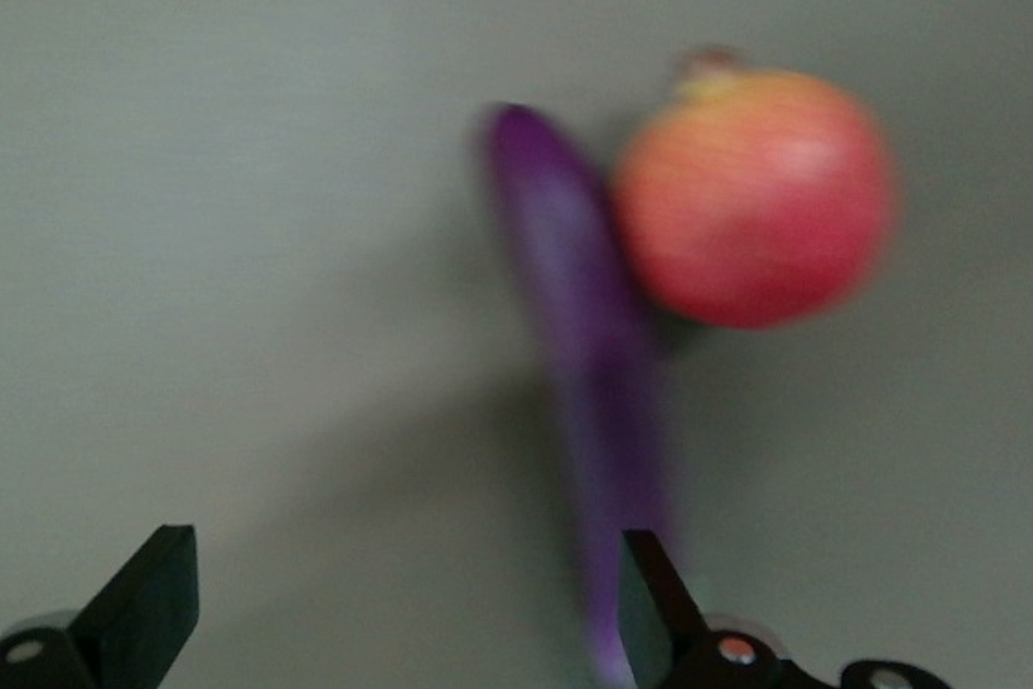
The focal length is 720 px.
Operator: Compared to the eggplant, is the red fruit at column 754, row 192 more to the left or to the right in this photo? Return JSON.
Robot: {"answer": "right"}
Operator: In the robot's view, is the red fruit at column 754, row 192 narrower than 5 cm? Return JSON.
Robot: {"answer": false}
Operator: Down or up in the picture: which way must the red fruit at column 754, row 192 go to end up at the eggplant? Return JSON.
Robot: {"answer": "down"}
